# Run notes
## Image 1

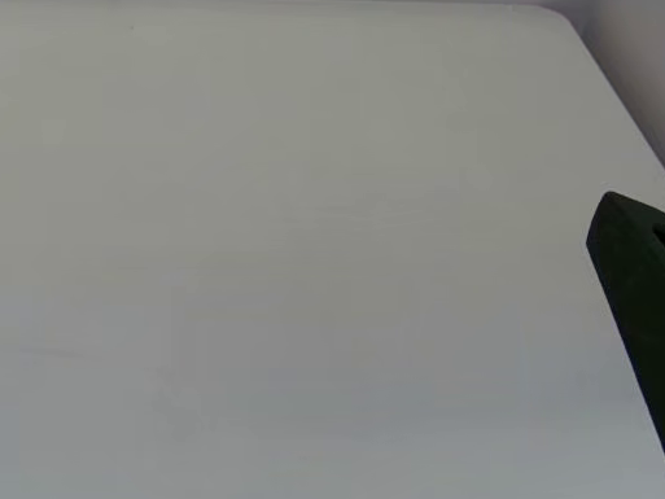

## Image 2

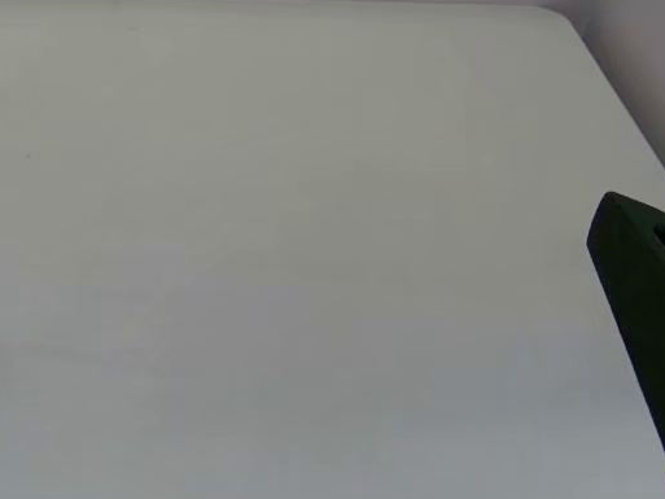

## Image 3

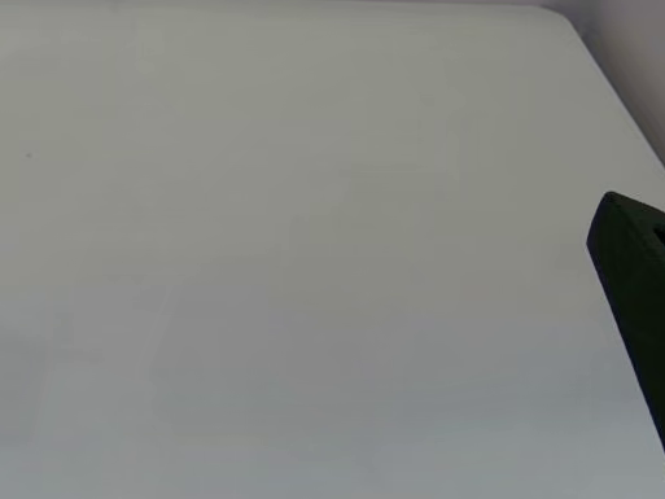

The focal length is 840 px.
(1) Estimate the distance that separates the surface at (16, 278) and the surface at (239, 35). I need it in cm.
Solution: I'd say 30.4 cm.
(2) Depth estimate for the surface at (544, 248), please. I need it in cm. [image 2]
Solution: Around 49.1 cm.
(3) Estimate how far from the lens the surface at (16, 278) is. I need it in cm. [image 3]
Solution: It's roughly 41.7 cm from the lens.
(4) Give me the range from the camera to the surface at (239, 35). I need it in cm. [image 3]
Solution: 64.5 cm from the camera.
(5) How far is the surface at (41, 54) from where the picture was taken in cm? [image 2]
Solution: 59.4 cm from the camera.
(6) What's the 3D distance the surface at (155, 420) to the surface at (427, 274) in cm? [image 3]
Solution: Estimated: 17.2 cm.
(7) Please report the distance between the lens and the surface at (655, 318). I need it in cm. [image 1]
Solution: It's about 11.3 cm away.
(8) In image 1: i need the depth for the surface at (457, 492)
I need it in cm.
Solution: Its depth is about 35.9 cm.
